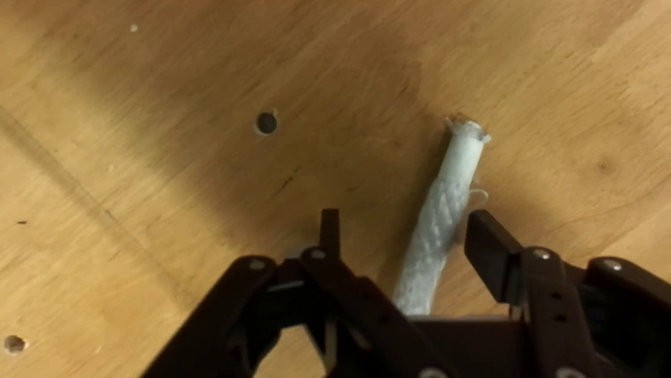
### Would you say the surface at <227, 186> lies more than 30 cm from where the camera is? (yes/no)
no

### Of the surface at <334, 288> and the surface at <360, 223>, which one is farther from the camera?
the surface at <360, 223>

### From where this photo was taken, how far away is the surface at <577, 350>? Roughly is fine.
7 cm

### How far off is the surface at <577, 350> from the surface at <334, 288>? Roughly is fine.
5 cm

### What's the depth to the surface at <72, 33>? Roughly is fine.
16 cm

